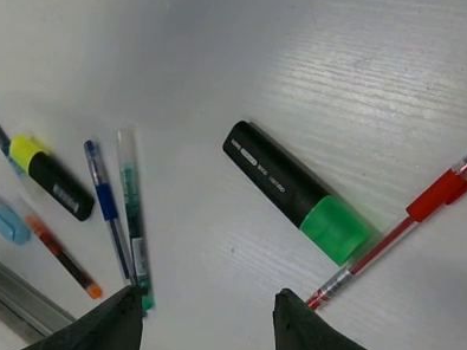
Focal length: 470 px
1. Actual length of the green highlighter, please. A rough figure will do. Tell me briefly.
I make the green highlighter about 10 cm.
2. For the green highlighter, is its width over 6 cm? Return a boolean.
False
3. Depth estimate for the blue pen near (x=97, y=167), please. A rough figure will do. Tell me briefly.
Roughly 38 cm.
4. What's the depth of the green highlighter in this frame? A rough figure will do. Tell me briefly.
I'd estimate 25 cm.
